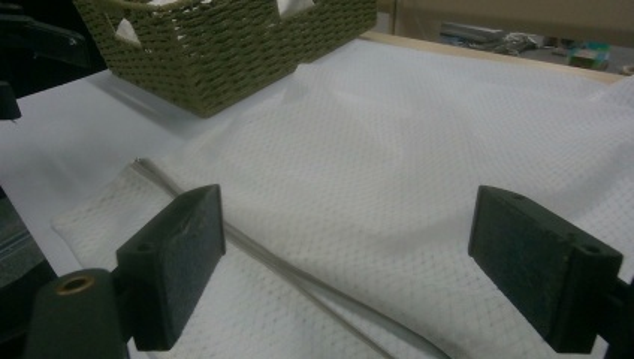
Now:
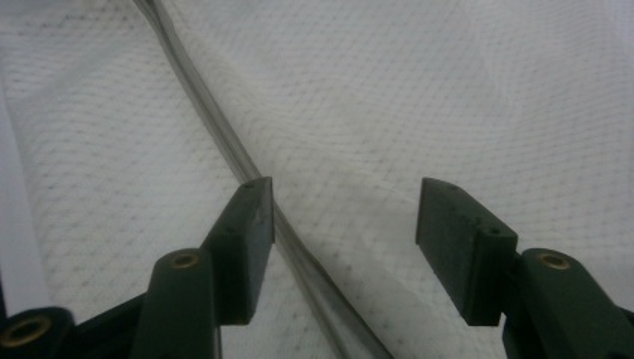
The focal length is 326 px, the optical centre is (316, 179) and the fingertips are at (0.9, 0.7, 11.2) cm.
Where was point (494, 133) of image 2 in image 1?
[392, 169]
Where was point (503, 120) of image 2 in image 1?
[394, 160]
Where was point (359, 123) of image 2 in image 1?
[306, 193]
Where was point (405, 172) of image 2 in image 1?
[344, 209]
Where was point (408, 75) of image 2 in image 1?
[327, 156]
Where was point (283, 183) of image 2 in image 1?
[272, 238]
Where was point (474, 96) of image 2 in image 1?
[371, 153]
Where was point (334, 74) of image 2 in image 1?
[281, 171]
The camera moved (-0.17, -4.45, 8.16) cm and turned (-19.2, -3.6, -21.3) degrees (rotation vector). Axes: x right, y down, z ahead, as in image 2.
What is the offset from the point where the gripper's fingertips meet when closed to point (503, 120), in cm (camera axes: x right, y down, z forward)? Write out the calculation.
In image 1: (394, 160)
Lens distortion: small
With the camera's turn undone = (394, 160) rotated by (19.2, 3.6, 21.3) degrees = (444, 83)
Shift in x = 444 − 503 = -59 px
Pixels from centre = 444 − 316 = 128 px
Depth = (focal length × move right − pixels from centre × move ahead) ÷ shift = (326 × (-0.17) − 128 × 8.16) ÷ (-59) = (-55.42 − 1044.48) ÷ (-59) = -1099.9 ÷ (-59) = 18.6 cm
Right of the camera = (x − centre x) × depth ÷ focal length = (503 − 316) × 18.6 ÷ 326 = 10.7 cm
Down from the camera = (y − centre y) × depth ÷ focal length = (120 − 179) × 18.6 ÷ 326 = -3.4 cm
Offset = (right, down, depth) − fingertips = (10.7, -3.4, 18.6) − (0.9, 0.7, 11.2) = (9.8, -4.1, 7.4) cm
Would closing now pinch that exact spot? no
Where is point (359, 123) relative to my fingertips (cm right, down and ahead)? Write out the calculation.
In image 1: (306, 193)
Lens distortion: small
With the camera's turn undone = (306, 193) rotated by (19.2, 3.6, 21.3) degrees = (342, 83)
Shift in y = 83 − 123 = -40 px
Pixels from centre = 83 − 179 = -96 px
Depth = (focal length × move down − pixels from centre × move ahead) ÷ shift = (326 × (-4.45) − (-96) × 8.16) ÷ (-40) = (-1450.7 − (-783.36)) ÷ (-40) = -667.34 ÷ (-40) = 16.7 cm
Right of the camera = (x − centre x) × depth ÷ focal length = (359 − 316) × 16.7 ÷ 326 = 2.2 cm
Down from the camera = (y − centre y) × depth ÷ focal length = (123 − 179) × 16.7 ÷ 326 = -2.9 cm
Offset = (right, down, depth) − fingertips = (2.2, -2.9, 16.7) − (0.9, 0.7, 11.2) = (1.3, -3.6, 5.5) cm
Would closing now pinch that exact spot? no
